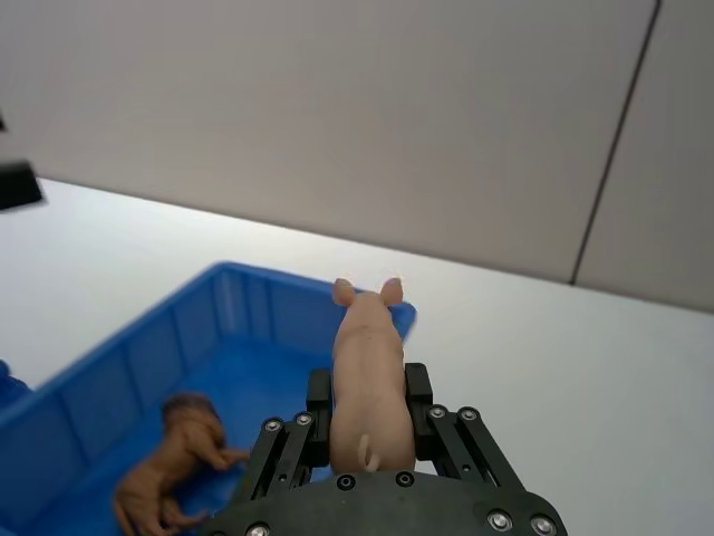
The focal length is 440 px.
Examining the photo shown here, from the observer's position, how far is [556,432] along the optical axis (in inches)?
12.77

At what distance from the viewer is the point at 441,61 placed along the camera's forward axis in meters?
0.452

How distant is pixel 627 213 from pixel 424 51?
0.878 ft

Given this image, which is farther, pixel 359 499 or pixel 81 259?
pixel 81 259

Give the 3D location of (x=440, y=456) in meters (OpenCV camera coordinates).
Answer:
(0.025, 0.056, 0.132)

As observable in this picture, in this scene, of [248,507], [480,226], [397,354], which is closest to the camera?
[248,507]

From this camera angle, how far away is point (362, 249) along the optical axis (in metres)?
0.565

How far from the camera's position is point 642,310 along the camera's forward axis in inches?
17.97

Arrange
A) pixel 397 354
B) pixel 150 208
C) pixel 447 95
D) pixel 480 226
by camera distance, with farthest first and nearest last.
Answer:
pixel 150 208 → pixel 480 226 → pixel 447 95 → pixel 397 354

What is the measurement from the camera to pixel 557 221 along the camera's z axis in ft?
1.568

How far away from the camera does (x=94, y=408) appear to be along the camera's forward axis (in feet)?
0.901

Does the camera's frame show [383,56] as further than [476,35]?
Yes

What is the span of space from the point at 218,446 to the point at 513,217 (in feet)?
1.260

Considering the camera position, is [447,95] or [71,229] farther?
[71,229]

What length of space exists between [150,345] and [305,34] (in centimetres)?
37.5

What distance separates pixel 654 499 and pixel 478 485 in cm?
26.1

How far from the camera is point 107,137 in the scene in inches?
26.18

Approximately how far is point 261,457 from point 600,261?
46.4 cm

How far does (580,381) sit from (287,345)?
0.828 feet

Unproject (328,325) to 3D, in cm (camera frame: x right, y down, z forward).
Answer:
(-2.2, 4.6, 35.9)

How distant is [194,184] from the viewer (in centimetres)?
64.8

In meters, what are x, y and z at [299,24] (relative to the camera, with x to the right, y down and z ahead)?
(-0.063, -0.273, 0.486)

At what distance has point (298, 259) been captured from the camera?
0.538 metres
